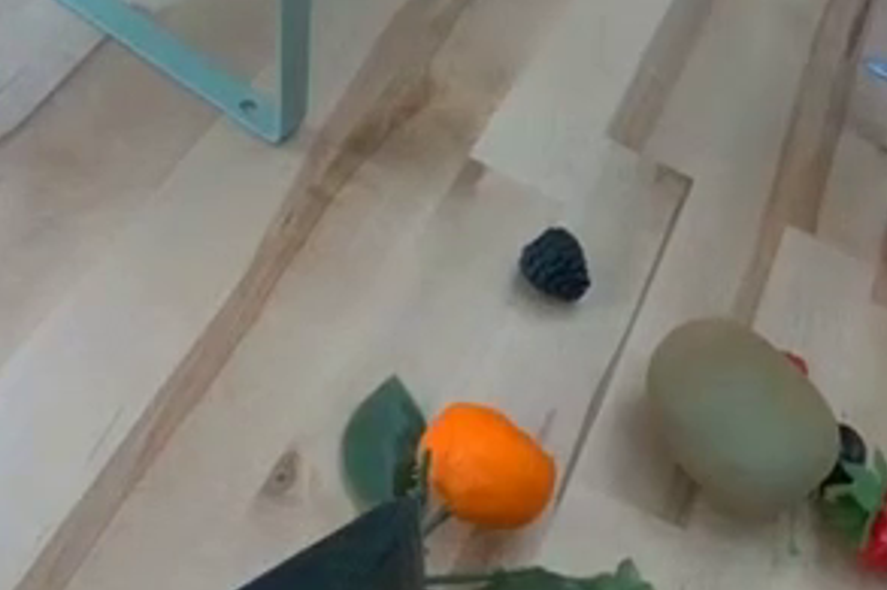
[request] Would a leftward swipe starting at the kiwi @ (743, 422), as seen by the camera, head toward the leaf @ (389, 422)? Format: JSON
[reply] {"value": "yes"}
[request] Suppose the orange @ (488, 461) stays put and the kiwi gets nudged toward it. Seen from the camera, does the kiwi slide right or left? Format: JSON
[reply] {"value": "left"}
